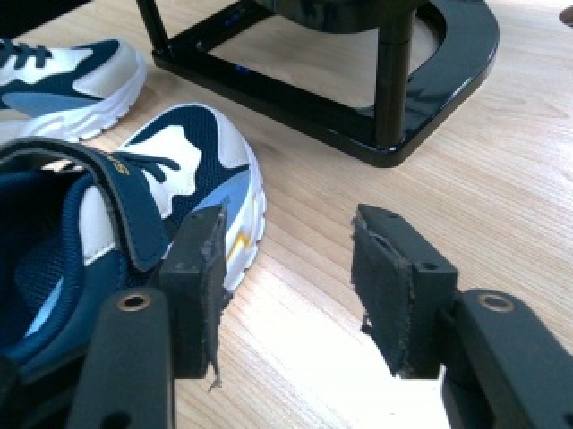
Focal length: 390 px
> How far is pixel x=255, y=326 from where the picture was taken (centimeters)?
18.6cm.
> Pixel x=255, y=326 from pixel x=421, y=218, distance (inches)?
4.2in.
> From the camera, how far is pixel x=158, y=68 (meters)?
0.366m.
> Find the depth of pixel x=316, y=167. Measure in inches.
9.9in.
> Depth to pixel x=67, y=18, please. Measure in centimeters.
49.6cm.
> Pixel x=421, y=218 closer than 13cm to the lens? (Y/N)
N.
